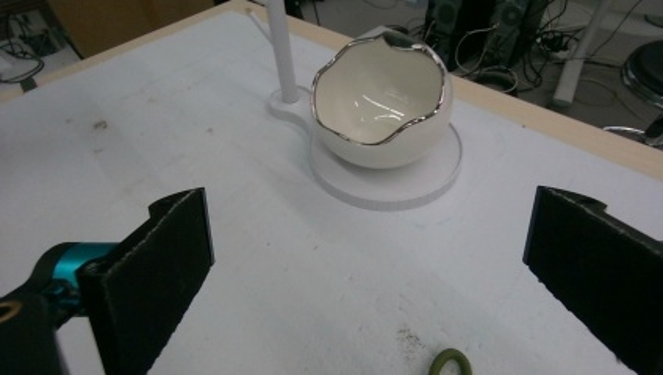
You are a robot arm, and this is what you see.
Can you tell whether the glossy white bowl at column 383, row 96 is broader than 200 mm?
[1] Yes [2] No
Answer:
[2] No
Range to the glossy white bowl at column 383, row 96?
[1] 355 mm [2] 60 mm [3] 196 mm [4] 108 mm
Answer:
[1] 355 mm
